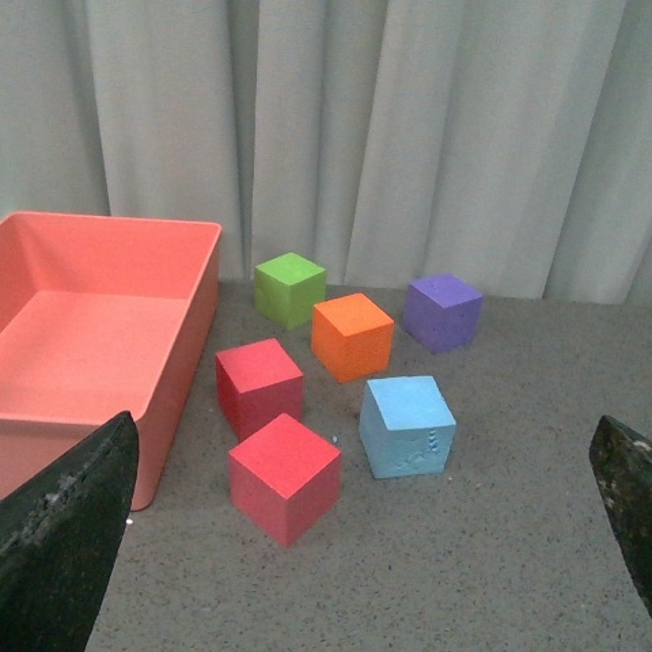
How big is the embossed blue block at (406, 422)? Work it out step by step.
Real size ≈ 8.4 cm
Edge pixels: (405, 376), (409, 476)
Apparent size = √((409 − 405)² + (476 − 376)²) = 100 px
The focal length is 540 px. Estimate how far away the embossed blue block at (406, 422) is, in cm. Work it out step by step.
Distance from the camera = focal length × real size ÷ apparent size = 540 × 8.4 ÷ 100 = 45.4 cm
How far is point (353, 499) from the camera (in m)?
0.430
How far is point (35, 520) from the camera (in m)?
0.069
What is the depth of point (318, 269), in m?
0.631
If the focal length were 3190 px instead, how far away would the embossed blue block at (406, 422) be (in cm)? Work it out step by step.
Distance from the camera = focal length × real size ÷ apparent size = 3190 × 8.4 ÷ 100 = 268.0 cm
